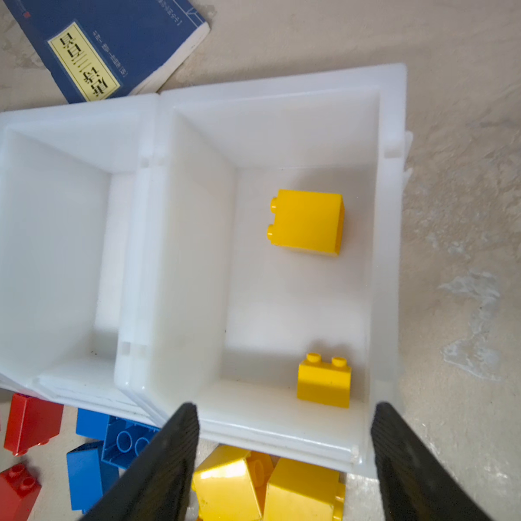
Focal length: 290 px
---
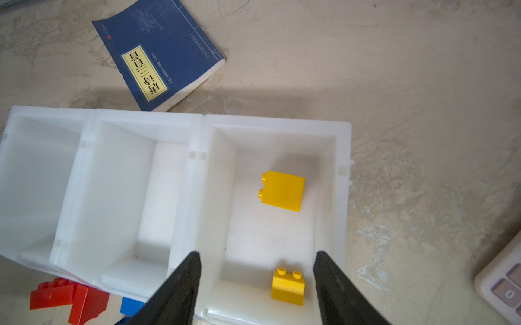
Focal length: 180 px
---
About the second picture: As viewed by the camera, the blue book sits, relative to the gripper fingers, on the left.
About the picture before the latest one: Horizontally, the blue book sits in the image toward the left.
